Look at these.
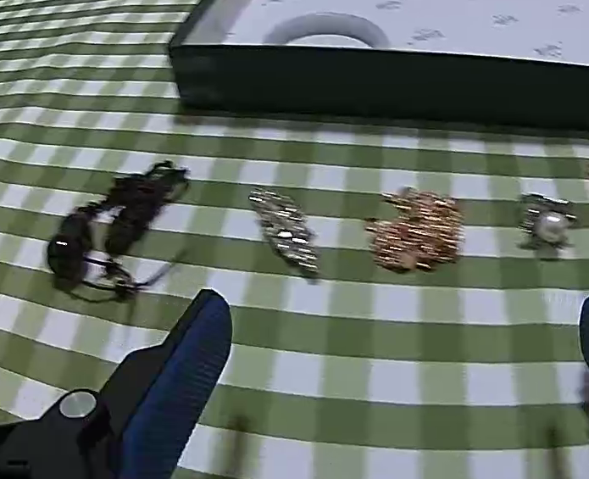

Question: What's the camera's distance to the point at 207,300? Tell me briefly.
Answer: 0.114 m from the camera.

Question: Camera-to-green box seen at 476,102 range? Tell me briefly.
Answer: I'd say 0.213 m.

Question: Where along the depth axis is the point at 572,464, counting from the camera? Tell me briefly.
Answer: 0.123 m from the camera.

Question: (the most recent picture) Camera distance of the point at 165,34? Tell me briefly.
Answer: Looks like 0.308 m.

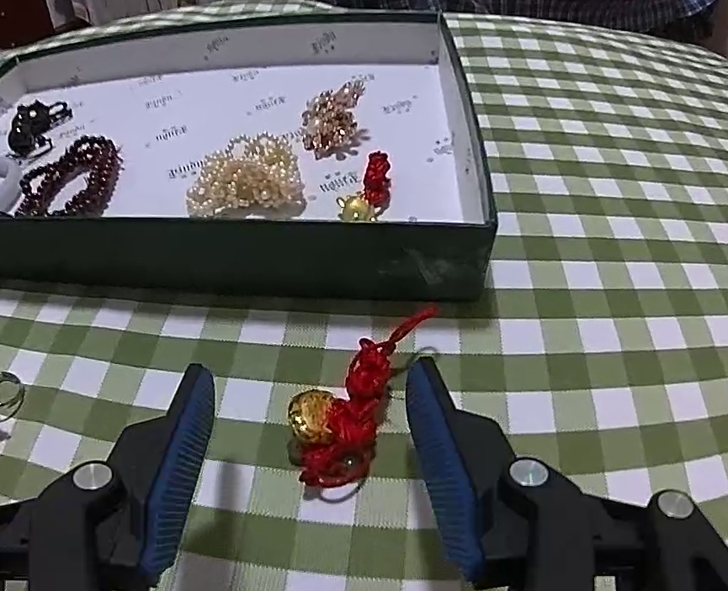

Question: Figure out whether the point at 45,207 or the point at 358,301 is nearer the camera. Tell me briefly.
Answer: The point at 358,301 is in front.

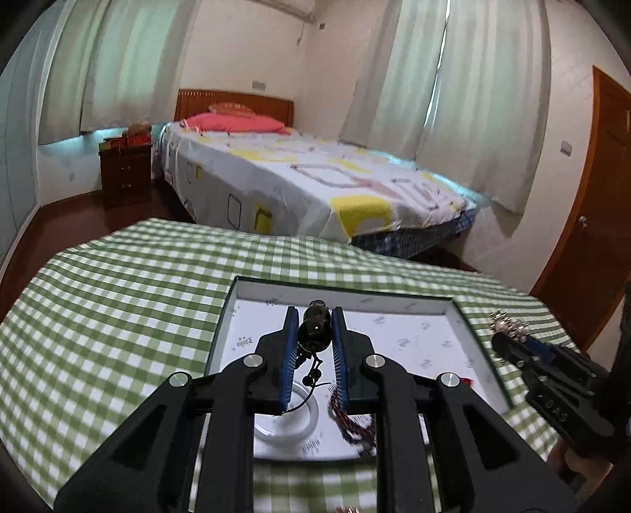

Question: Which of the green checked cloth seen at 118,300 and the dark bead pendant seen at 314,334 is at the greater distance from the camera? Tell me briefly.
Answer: That's the green checked cloth.

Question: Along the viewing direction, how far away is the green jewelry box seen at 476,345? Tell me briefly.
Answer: That's 0.265 m.

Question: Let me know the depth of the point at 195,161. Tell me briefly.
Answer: 1.004 m or so.

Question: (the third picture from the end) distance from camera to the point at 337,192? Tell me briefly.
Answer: It's 0.203 m away.

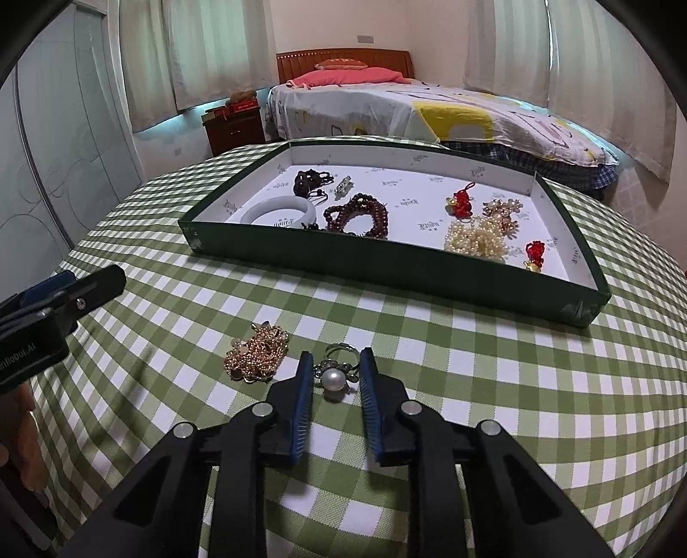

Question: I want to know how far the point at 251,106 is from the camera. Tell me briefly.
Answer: Roughly 1.583 m.

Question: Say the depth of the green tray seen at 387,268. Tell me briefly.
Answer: Roughly 0.151 m from the viewpoint.

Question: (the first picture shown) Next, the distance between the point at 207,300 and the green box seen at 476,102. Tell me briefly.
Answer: Approximately 0.158 m.

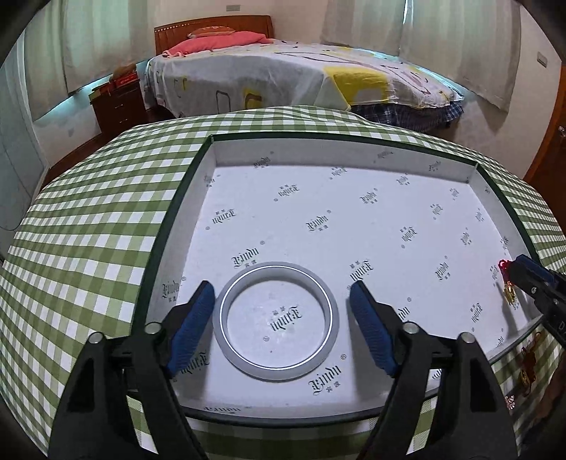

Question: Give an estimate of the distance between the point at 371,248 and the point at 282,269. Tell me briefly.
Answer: About 0.067 m apart.

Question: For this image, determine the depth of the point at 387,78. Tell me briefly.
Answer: I'd say 0.400 m.

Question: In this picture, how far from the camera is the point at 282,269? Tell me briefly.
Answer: Maybe 0.131 m.

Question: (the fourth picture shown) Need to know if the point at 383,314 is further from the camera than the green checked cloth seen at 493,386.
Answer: yes

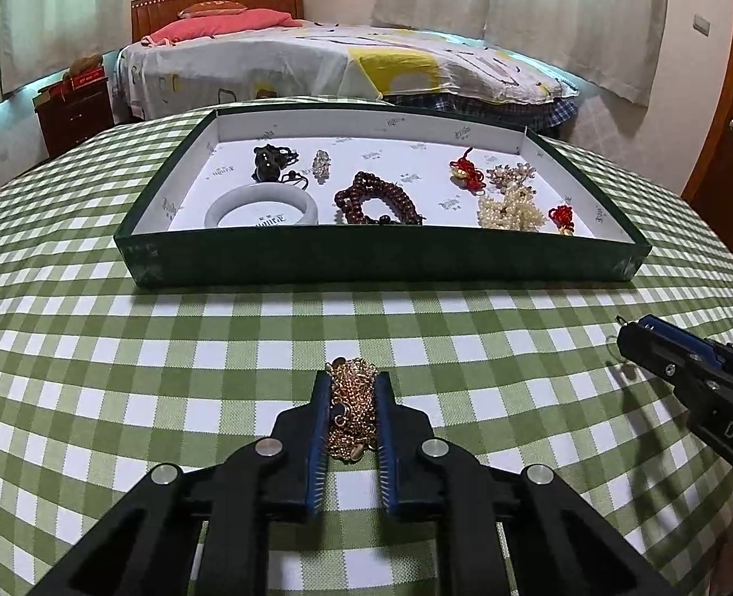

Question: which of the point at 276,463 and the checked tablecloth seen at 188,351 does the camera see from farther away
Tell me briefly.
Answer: That would be the checked tablecloth seen at 188,351.

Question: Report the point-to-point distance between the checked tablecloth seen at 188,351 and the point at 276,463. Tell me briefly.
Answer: ~0.083 m

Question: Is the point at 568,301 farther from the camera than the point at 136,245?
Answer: yes

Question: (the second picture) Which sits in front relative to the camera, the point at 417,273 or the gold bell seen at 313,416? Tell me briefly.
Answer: The closer one is the gold bell seen at 313,416.

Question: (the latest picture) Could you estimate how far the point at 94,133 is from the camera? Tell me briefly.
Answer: 1.285 m from the camera.

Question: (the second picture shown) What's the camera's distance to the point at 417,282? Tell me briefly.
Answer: The depth is 0.168 m.

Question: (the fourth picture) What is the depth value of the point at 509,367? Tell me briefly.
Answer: 0.116 m, roughly.

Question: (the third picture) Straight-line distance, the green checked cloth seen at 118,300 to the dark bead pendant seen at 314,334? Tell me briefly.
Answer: I'd say 0.292 m.

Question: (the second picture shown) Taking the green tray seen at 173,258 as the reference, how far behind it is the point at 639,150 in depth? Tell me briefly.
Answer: The point at 639,150 is farther by 0.078 m.

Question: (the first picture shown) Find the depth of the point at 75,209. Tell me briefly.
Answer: 0.199 m from the camera.

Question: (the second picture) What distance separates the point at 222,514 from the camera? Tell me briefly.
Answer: 0.127 m.

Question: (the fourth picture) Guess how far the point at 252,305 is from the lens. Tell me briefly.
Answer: About 0.164 m from the camera.

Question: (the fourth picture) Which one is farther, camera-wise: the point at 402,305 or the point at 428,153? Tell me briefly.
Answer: Probably the point at 428,153.

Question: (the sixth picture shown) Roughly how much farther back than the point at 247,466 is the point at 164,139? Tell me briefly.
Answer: About 0.228 m further away.

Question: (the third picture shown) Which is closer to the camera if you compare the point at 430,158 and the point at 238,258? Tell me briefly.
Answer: The point at 238,258 is nearer.

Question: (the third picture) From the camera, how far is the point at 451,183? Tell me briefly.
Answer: Looks like 1.503 m.

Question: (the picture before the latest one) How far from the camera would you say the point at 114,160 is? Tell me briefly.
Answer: Looks like 0.235 m.

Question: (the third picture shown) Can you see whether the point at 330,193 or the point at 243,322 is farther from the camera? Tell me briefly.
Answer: That would be the point at 330,193.

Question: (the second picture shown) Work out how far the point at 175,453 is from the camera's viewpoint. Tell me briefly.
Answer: I'd estimate 0.086 m.

